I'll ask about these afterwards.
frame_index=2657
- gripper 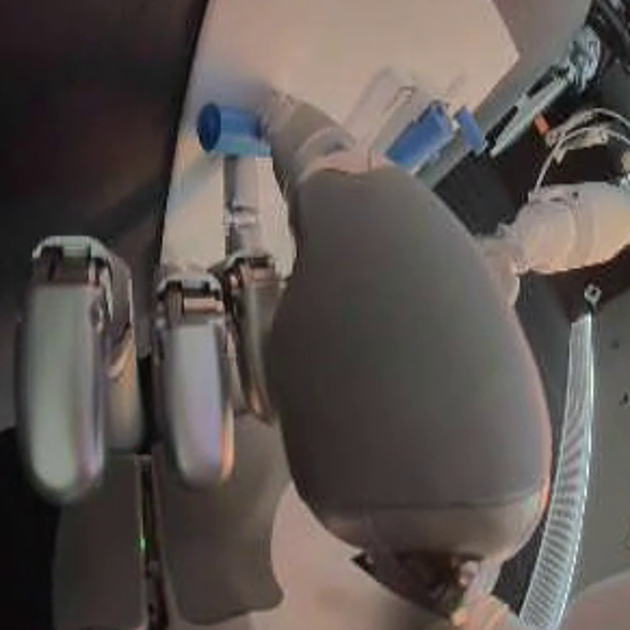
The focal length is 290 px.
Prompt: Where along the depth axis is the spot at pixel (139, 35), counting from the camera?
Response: 5.5 cm.

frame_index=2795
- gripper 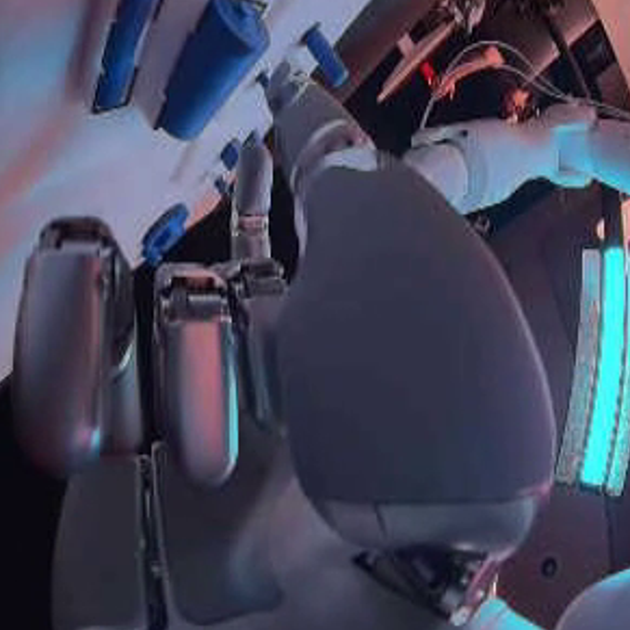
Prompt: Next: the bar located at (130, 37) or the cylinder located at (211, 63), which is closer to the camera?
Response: The bar.

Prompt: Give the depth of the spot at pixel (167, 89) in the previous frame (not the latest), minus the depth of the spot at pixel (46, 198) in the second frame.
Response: -2.9 cm.

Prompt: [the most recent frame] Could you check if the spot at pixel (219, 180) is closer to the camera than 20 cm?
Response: No.

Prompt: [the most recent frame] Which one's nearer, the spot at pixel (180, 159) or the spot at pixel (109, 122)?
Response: The spot at pixel (109, 122).

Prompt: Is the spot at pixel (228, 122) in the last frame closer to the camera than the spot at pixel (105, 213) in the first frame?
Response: No.

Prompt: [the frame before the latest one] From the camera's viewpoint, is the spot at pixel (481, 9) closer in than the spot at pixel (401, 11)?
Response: No.

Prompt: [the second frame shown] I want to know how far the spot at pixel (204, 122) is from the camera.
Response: 12.2 cm.

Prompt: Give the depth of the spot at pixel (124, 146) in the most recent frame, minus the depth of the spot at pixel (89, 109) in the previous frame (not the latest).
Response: 7.1 cm.

